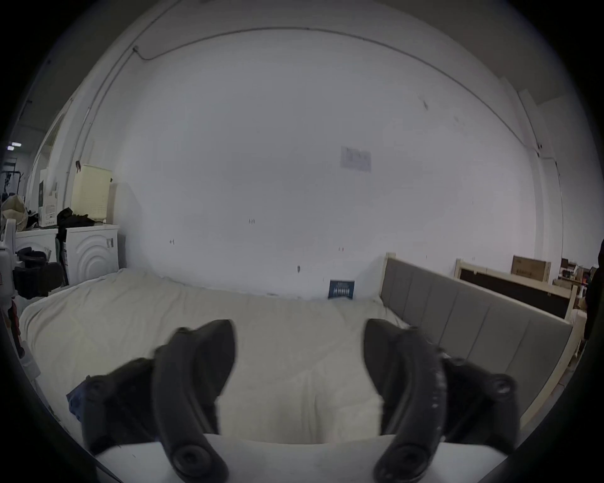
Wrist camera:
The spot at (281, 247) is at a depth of 117 centimeters.
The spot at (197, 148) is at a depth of 109 centimeters.
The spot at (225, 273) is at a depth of 117 centimeters.
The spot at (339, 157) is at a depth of 114 centimeters.
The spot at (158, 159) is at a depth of 107 centimeters.
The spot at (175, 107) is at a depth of 103 centimeters.
